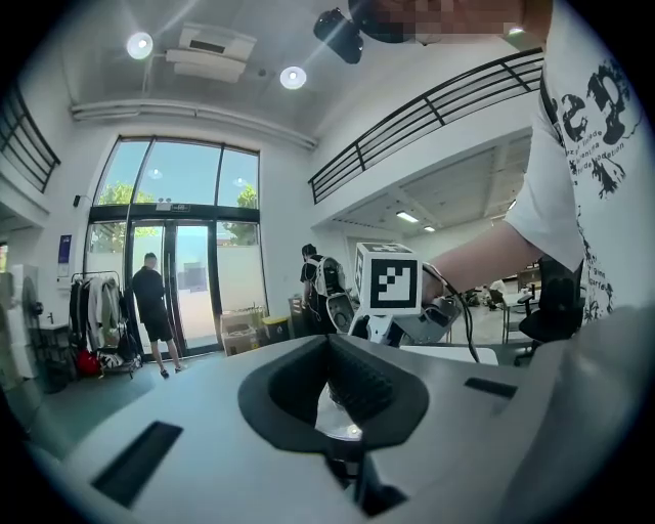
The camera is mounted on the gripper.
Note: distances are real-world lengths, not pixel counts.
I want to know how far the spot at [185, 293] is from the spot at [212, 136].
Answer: approximately 3.94 meters
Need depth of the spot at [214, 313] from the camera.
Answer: approximately 2.80 meters
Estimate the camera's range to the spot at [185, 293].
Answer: approximately 2.51 meters
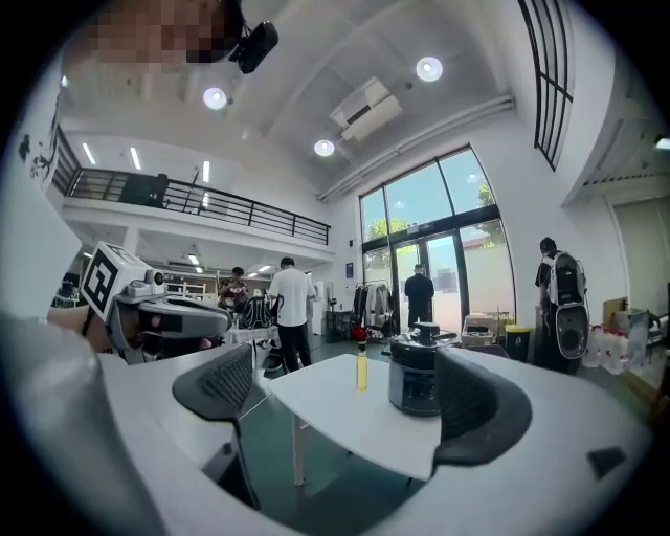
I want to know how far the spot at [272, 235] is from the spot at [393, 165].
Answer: approximately 4.56 meters
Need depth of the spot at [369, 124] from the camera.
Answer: approximately 3.71 meters
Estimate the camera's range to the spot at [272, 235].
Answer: approximately 5.04 meters
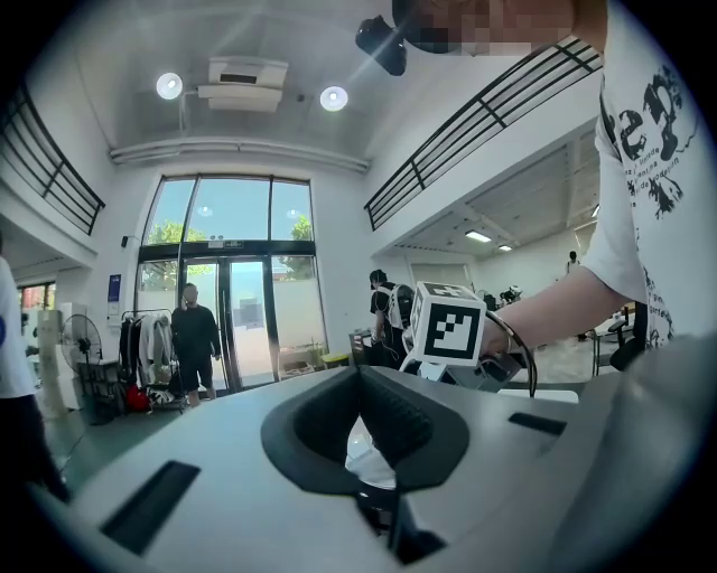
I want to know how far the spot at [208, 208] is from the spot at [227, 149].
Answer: approximately 1.49 meters
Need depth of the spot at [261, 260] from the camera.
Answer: approximately 3.40 meters
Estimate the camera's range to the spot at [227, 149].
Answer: approximately 2.69 meters
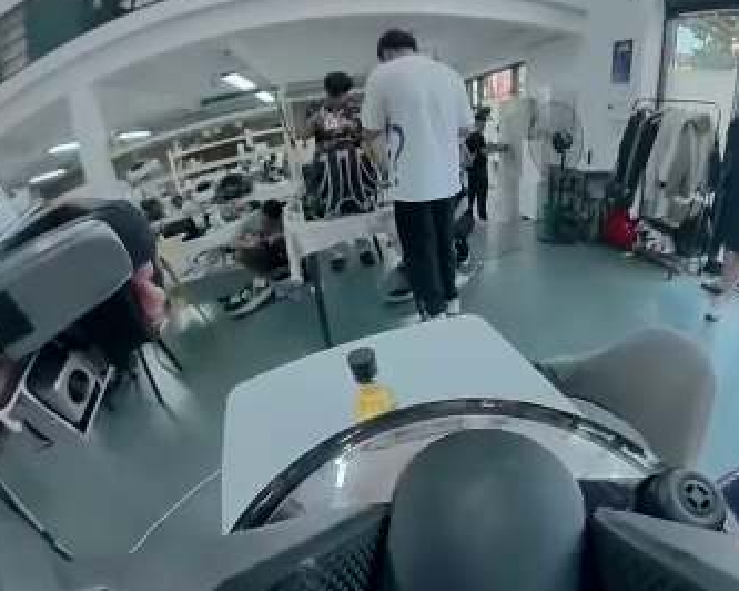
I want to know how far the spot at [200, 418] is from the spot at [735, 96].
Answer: approximately 5.43 meters
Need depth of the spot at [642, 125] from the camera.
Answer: approximately 2.66 meters
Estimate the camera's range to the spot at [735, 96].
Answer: approximately 1.85 meters
